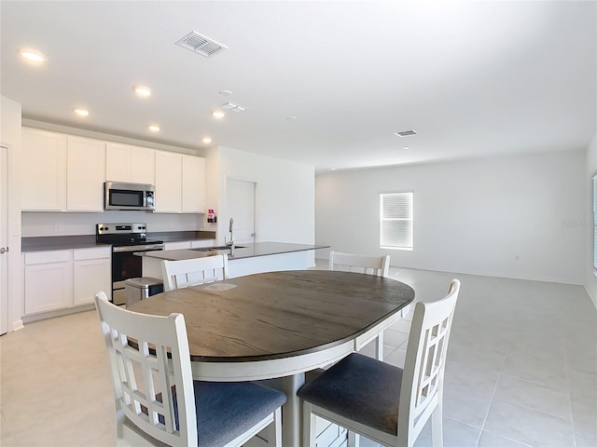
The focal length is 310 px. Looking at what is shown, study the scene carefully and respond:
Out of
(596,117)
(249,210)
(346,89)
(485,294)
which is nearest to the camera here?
(346,89)

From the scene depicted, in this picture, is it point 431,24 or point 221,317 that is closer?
point 221,317

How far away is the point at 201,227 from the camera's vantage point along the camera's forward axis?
594cm

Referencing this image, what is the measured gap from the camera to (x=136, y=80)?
9.54 ft

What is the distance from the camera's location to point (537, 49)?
7.73 ft

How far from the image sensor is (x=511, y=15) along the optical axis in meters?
1.96

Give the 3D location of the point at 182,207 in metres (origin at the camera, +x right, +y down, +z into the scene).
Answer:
(-2.03, -0.29, 5.48)

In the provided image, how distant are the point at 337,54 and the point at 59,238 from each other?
14.6 ft

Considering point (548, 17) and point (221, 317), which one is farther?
point (548, 17)

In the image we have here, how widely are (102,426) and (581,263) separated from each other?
25.1 feet

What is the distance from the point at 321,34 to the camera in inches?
85.3

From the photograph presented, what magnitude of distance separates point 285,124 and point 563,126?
151 inches

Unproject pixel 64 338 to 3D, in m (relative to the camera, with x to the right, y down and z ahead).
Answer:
(-2.45, 1.21, 3.28)

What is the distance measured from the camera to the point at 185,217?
19.4 feet

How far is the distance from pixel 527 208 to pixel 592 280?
195 cm

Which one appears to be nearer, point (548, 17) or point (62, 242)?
point (548, 17)

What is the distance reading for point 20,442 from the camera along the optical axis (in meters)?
1.78

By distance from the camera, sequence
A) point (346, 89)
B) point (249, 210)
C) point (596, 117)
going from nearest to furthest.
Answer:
point (346, 89) → point (596, 117) → point (249, 210)

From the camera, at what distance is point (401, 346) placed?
3.09m

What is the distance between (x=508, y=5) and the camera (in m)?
1.86

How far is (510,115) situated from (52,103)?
5404 mm

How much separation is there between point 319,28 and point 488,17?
106cm

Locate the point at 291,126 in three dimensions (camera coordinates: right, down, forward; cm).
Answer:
(-10, -136, 436)
